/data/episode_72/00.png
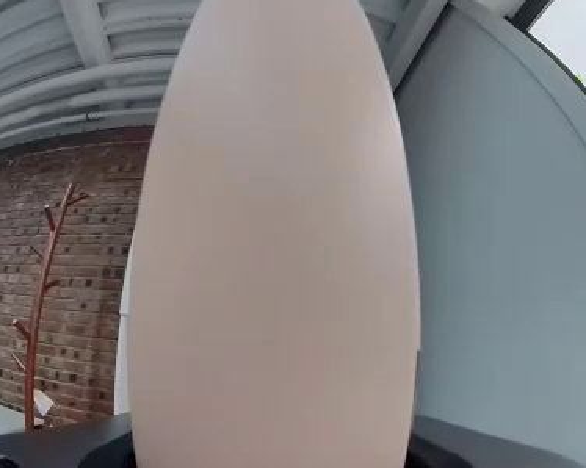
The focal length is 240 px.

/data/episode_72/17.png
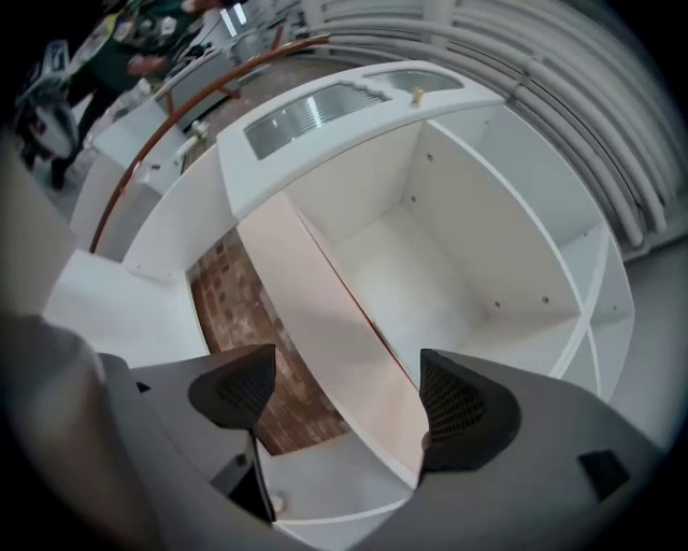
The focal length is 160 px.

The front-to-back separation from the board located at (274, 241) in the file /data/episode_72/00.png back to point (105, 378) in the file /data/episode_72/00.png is 68.4 centimetres.
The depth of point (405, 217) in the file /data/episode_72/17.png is 39.6 centimetres.
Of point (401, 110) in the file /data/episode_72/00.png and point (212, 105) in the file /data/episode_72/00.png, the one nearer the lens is point (212, 105) in the file /data/episode_72/00.png.
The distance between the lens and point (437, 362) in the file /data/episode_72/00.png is 86.0 centimetres.
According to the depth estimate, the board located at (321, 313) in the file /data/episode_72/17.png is 14.4 centimetres from the camera.
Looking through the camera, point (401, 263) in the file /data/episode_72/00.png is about 6.4 centimetres away.
